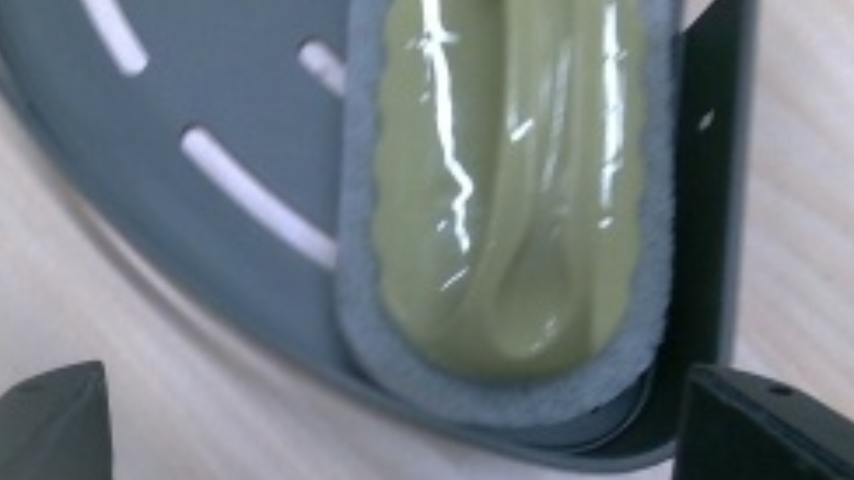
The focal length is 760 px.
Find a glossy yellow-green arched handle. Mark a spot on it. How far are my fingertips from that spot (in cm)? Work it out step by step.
Where the fingertips would meet: at (384, 401), depth ≈ 11.2 cm
Glossy yellow-green arched handle: at (512, 71), depth ≈ 15.9 cm
Forward = object depth − fingertip depth = 15.9 − 11.2 = 4.7 cm
Right of the fingertips ≈ 3.1 cm
Down from the fingertips ≈ -6.6 cm
Distance = √(forward² + right² + down²) = √(4.7² + 3.1² + (-6.6)²) = 8.7 cm
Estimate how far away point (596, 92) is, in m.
0.16
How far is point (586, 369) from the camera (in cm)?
17.4
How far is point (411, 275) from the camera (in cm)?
17.0
